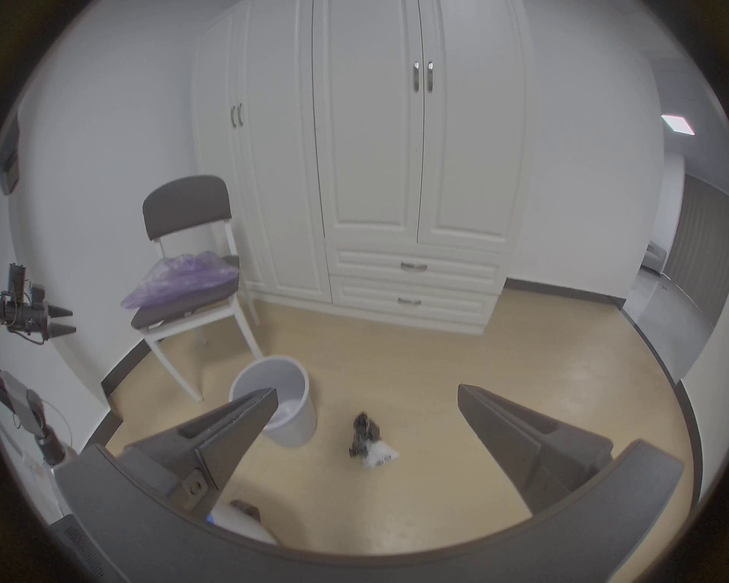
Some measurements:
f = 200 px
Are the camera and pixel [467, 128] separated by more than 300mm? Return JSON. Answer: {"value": true}
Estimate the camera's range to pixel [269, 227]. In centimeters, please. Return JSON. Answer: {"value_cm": 89.2}
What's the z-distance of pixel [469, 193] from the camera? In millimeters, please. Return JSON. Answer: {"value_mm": 599}
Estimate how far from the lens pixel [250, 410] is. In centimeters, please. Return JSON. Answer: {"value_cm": 6.2}
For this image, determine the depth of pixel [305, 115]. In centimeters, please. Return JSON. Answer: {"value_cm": 57.6}
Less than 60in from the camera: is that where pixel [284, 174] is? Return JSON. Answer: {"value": true}
